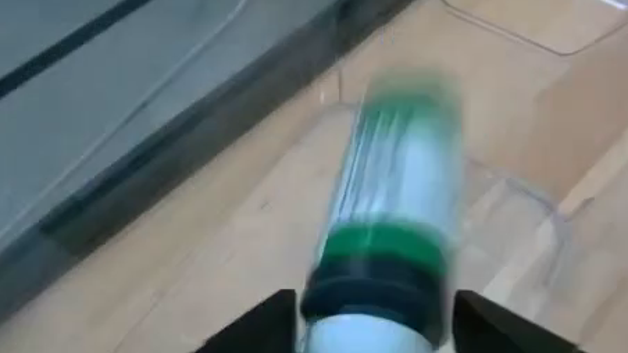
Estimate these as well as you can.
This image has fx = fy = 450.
For the fingers to point straight at the green-capped tube @ (386, 271), how much horizontal and vertical travel is needed? (Unit: cm) -> right by 0.1 cm / up by 1.5 cm
